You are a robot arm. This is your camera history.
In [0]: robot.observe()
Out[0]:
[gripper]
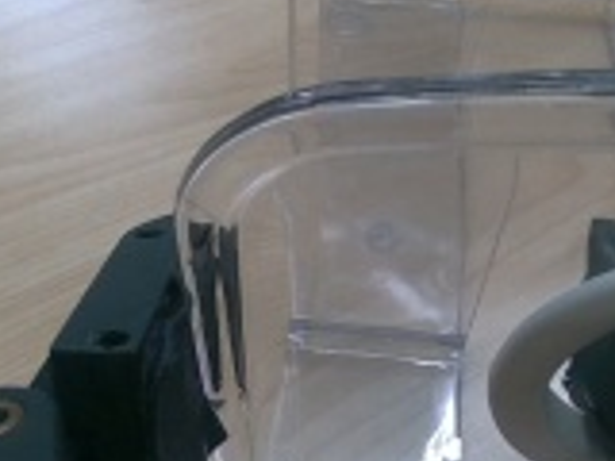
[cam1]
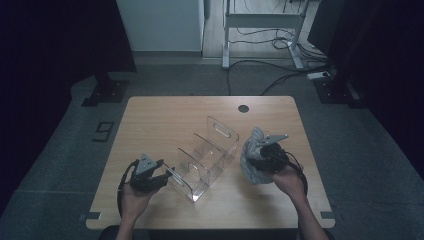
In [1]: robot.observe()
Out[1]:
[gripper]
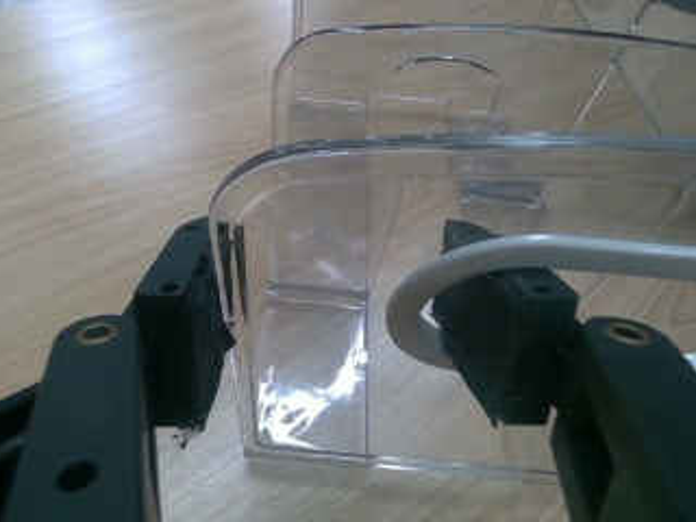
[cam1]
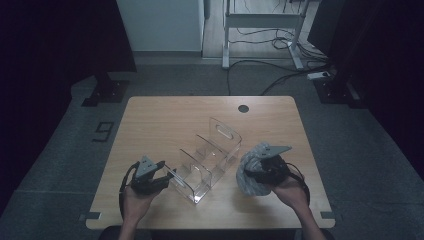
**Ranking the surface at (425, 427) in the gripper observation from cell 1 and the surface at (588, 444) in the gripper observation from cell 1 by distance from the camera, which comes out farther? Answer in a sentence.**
The surface at (425, 427) in the gripper observation from cell 1 sits farther back.

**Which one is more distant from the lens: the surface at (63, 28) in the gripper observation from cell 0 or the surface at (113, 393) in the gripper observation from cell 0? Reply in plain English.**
Looks like the surface at (63, 28) in the gripper observation from cell 0.

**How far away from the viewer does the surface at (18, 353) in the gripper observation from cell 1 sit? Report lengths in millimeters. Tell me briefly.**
Estimated at 188 millimetres.

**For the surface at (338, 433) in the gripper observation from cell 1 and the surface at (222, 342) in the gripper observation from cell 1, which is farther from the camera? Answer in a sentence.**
The farther one is the surface at (338, 433) in the gripper observation from cell 1.

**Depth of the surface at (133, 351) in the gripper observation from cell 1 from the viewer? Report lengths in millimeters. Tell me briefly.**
68 millimetres or so.

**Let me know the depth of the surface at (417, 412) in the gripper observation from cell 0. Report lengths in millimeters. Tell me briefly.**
Roughly 203 millimetres.

